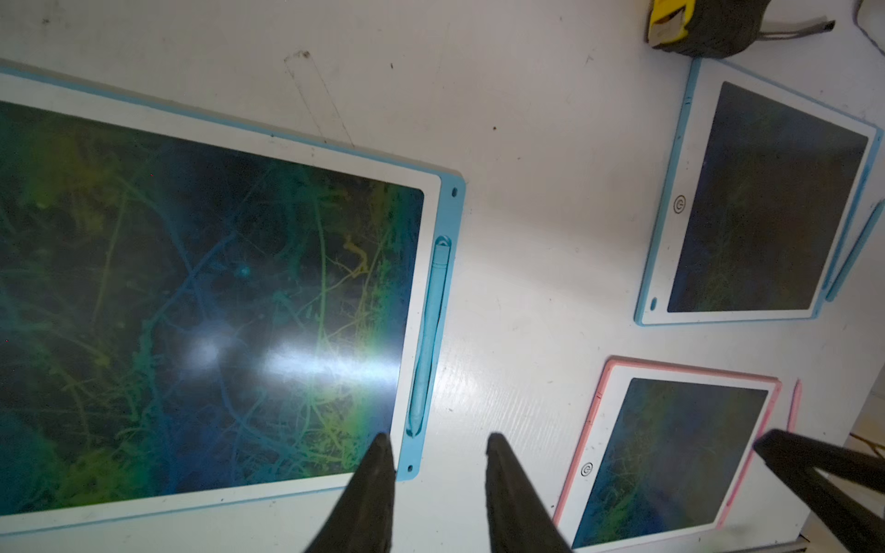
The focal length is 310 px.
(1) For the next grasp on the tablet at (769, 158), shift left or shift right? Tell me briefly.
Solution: Hmm, right.
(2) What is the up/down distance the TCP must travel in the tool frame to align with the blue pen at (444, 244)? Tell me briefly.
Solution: Shift 1.8 cm up to line up.
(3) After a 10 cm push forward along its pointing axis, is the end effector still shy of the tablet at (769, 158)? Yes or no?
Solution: yes
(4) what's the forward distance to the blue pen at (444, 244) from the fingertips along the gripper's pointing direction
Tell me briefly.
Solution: Approximately 11.4 cm.
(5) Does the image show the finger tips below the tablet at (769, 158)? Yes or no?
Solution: Yes.
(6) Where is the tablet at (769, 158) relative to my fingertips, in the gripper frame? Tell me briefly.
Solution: Go 29.7 cm right, 5.1 cm up and 23.0 cm forward.
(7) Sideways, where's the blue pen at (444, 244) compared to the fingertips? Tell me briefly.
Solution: Close to 0.2 cm right.
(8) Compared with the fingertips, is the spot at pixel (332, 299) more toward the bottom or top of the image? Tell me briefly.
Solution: The spot at pixel (332, 299) is closer to the top edge than the fingertips.
